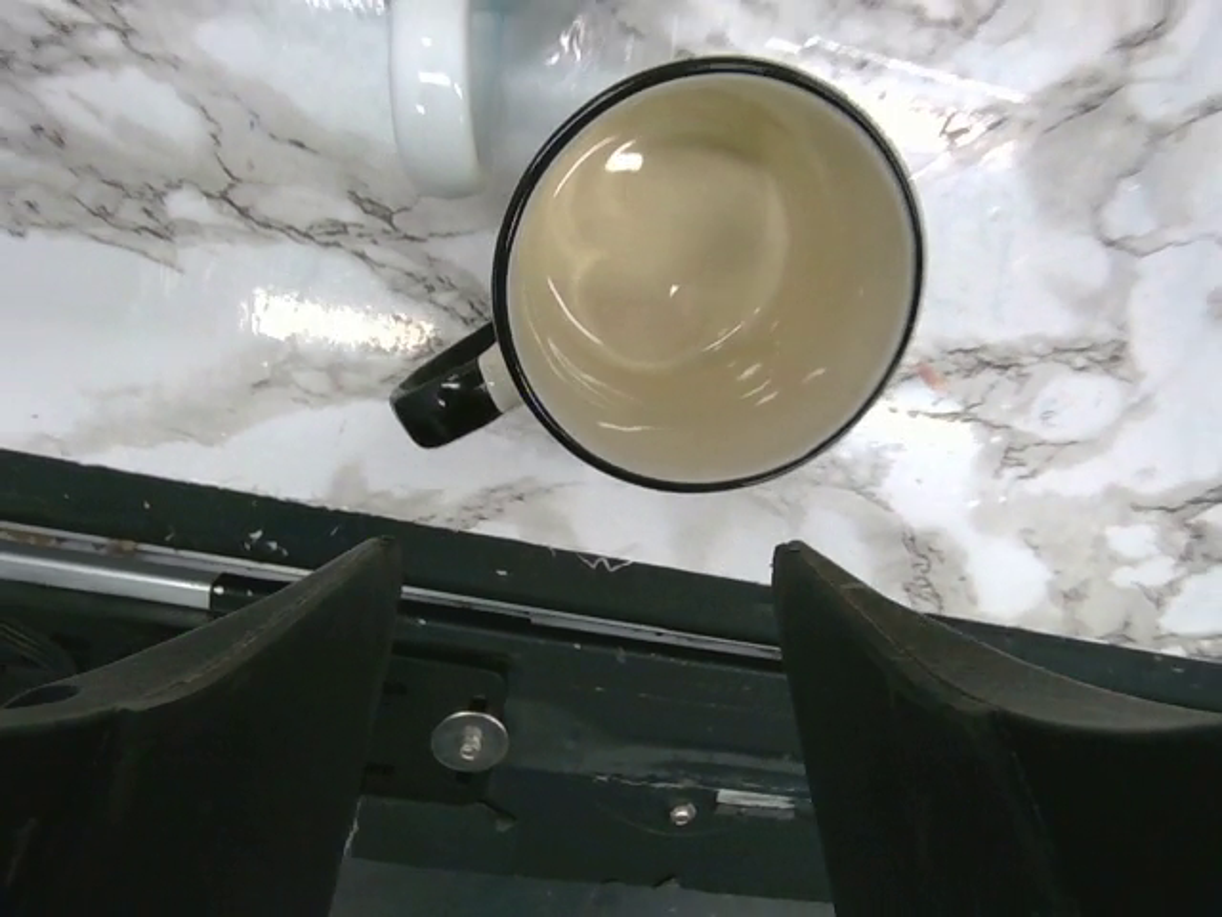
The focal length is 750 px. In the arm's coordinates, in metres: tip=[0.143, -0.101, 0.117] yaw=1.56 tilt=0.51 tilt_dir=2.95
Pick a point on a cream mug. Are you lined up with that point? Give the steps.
Cream mug: pixel (711, 256)
Going straight down, the gripper lands at: (564, 405)
Error right in the image ≈ 0.044 m
Error up in the image ≈ 0.048 m
Image right, in the arm's axes = (cos(yaw), sin(yaw)) = (cos(1.56), sin(1.56)) = (0.011, 1.000)
Image up, in the arm's axes = (-sin(yaw), cos(yaw)) = (-1.000, 0.011)
Move = error right × image right + error up × image up = 0.044 × (0.011, 1.000) + 0.048 × (-1.000, 0.011) = (-0.048, 0.045) m
Goal = tip + move = (0.143, -0.101) + (-0.048, 0.045) = (0.095, -0.056) m
Length of the move = √((-0.048)² + 0.045²) = 0.066 m
Lined up (within 0.02 m)? 0.066 ≥ 0.02, so no
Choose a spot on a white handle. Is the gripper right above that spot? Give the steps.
White handle: pixel (430, 29)
Going straight down, the gripper lands at: (564, 405)
Error right in the image ≈ -0.025 m
Error up in the image ≈ 0.099 m
Image right, in the arm's axes = (cos(yaw), sin(yaw)) = (cos(1.56), sin(1.56)) = (0.011, 1.000)
Image up, in the arm's axes = (-sin(yaw), cos(yaw)) = (-1.000, 0.011)
Move = error right × image right + error up × image up = -0.025 × (0.011, 1.000) + 0.099 × (-1.000, 0.011) = (-0.099, -0.024) m
Goal = tip + move = (0.143, -0.101) + (-0.099, -0.024) = (0.044, -0.125) m
Length of the move = √((-0.099)² + (-0.024)²) = 0.102 m
Lined up (within 0.02 m)? 0.102 ≥ 0.02, so no
